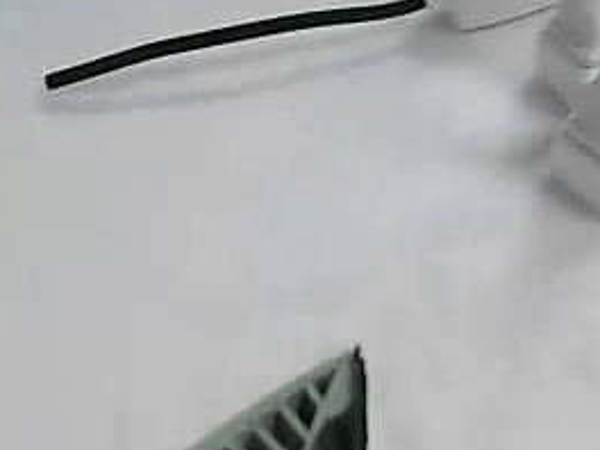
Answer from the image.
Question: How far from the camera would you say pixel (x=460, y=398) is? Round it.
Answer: Around 24 centimeters.

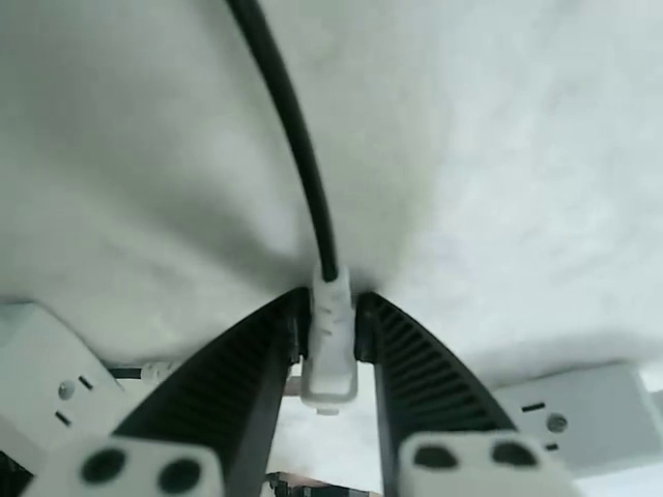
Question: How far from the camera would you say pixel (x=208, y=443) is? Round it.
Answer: Around 8 centimeters.

